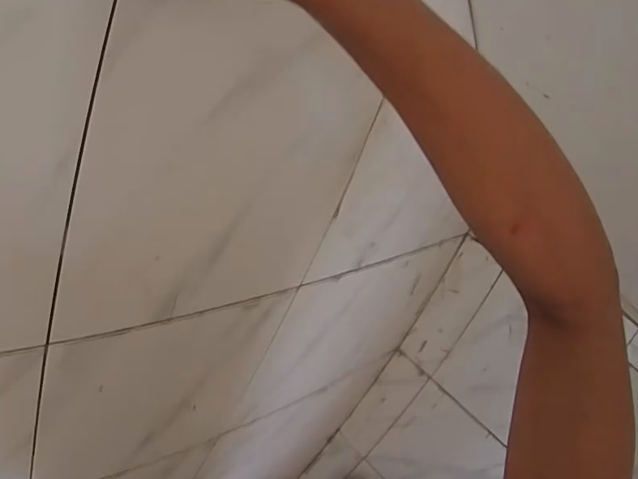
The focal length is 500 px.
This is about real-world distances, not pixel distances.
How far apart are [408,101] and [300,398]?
97.4cm

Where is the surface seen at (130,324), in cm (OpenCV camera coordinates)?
(-21.0, 10.0, 53.8)

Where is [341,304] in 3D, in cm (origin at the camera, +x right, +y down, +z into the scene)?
(4.5, 12.1, 94.5)

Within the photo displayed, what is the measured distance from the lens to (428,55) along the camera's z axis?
0.24 m

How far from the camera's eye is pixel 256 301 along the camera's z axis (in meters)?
0.71

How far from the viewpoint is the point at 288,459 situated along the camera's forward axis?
1463 mm

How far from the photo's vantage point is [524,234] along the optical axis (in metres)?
0.26

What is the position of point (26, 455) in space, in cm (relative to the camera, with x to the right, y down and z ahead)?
(-37.7, 31.4, 56.0)

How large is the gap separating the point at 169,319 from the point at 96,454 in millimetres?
297

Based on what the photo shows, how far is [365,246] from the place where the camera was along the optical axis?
86.1 centimetres

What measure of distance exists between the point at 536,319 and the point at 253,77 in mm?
323

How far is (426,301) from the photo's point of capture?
1.41 meters

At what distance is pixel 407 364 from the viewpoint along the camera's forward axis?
1443mm

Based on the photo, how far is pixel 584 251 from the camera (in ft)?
0.85

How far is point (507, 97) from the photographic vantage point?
0.25 metres
